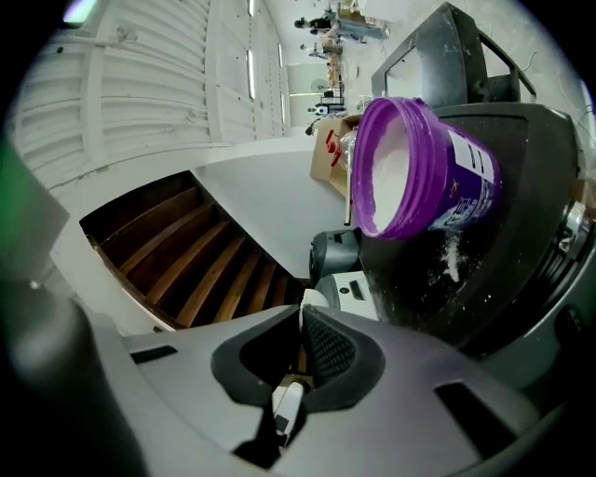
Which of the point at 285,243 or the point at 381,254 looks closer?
the point at 381,254

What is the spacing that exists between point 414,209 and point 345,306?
63.6 centimetres

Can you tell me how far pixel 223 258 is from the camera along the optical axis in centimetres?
131.8

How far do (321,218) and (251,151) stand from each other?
1.123m

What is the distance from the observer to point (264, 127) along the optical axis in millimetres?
3426

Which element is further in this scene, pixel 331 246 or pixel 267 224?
pixel 267 224

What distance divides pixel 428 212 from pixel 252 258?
5.655 feet

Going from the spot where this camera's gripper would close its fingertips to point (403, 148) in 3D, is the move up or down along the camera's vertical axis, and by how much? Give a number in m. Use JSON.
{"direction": "up", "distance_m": 0.164}

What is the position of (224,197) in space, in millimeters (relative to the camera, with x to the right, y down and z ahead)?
(-912, -467, 1525)

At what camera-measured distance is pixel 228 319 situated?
101.4cm

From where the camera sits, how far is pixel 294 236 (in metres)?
1.726

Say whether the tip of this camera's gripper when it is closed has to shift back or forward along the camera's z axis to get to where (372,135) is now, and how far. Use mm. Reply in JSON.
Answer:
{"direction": "forward", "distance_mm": 61}

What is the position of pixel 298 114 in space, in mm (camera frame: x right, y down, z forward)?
(-126, -4933, 4591)

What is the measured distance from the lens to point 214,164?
1363 millimetres

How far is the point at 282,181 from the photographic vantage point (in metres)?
1.421

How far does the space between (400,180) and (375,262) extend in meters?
0.413

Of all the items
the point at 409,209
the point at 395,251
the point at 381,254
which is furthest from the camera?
the point at 381,254

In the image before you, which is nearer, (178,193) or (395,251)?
(395,251)

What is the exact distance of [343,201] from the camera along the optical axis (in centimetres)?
147.2

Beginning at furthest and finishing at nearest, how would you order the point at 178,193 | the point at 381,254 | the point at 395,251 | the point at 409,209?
1. the point at 178,193
2. the point at 381,254
3. the point at 395,251
4. the point at 409,209

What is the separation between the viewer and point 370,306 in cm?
59.2

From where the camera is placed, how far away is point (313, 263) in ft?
4.252

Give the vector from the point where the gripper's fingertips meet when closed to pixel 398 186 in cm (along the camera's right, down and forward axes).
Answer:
(13.1, -11.8, 4.9)

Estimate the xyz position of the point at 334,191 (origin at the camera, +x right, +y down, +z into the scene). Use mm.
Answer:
(350, -483, 1426)

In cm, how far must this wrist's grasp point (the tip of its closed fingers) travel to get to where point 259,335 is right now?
4.5

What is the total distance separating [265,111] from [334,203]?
400.1 centimetres

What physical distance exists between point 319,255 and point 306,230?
1.740 ft
